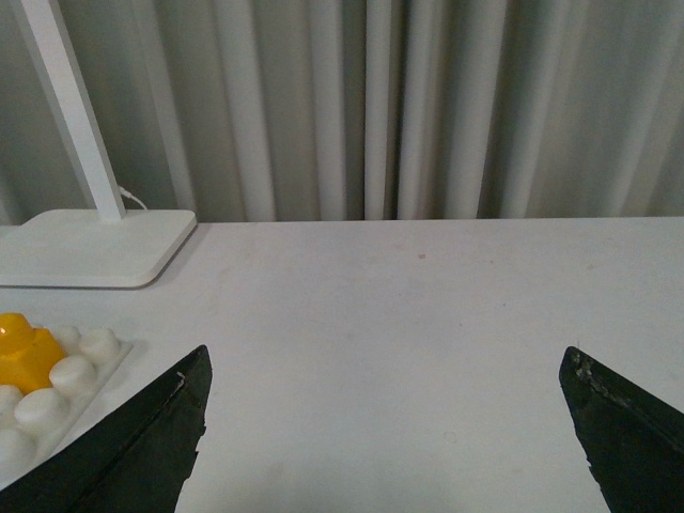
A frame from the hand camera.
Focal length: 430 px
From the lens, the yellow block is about 0.297m away.
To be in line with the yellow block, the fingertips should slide 0.229m left.
